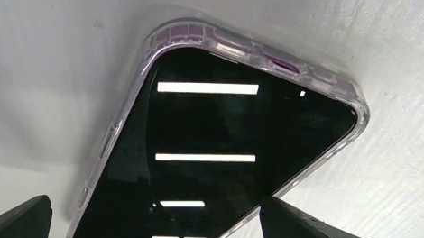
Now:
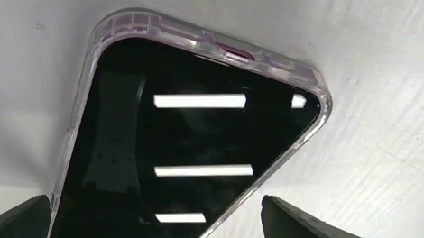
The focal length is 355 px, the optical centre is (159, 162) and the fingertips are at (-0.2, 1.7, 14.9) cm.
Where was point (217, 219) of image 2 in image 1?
[241, 220]
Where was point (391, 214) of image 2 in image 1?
[413, 230]
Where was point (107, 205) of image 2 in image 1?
[135, 201]
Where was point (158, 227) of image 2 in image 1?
[181, 224]
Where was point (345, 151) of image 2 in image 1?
[373, 164]
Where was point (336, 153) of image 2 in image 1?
[364, 165]
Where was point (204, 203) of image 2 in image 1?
[229, 204]
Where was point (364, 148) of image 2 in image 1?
[393, 162]
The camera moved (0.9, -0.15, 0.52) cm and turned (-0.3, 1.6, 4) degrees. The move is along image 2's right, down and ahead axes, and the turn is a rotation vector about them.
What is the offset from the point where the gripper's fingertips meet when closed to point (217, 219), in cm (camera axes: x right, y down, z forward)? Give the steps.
In image 1: (241, 220)
Lens distortion: small
With the camera's turn undone = (241, 220) rotated by (0.3, -1.6, -4) degrees = (234, 212)
Shift in x = 234 - 217 = 17 px
Pixels from centre = 234 - 159 = 75 px
Depth = (focal length × move right - pixels from centre × move ahead) / shift = (355 × 0.9 - 75 × 0.52) / 17 = (319.5 - 39) / 17 = 280.5 / 17 = 16.5 cm
Right of the camera = (x - centre x) × depth / focal length = (217 - 159) × 16.5 / 355 = 2.7 cm
Down from the camera = (y - centre y) × depth / focal length = (219 - 162) × 16.5 / 355 = 2.6 cm
Offset = (right, down, depth) - fingertips = (2.7, 2.6, 16.5) - (-0.2, 1.7, 14.9) = (2.9, 0.9, 1.6) cm
Between the fingers? no
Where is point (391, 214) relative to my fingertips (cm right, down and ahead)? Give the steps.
In image 1: (413, 230)
Lens distortion: small
With the camera's turn undone = (413, 230) rotated by (0.3, -1.6, -4) degrees = (402, 210)
Shift in x = 402 - 391 = 11 px
Pixels from centre = 402 - 159 = 243 px
Depth = (focal length × move right - pixels from centre × move ahead) / shift = (355 × 0.9 - 243 × 0.52) / 11 = (319.5 - 126.36) / 11 = 193.14 / 11 = 17.6 cm
Right of the camera ≈ 11.7 cm
Down from the camera ≈ 2.6 cm
Offset = (right, down, depth) - fingertips = (11.7, 2.6, 17.6) - (-0.2, 1.7, 14.9) = (11.9, 0.9, 2.7) cm
Between the fingers? no
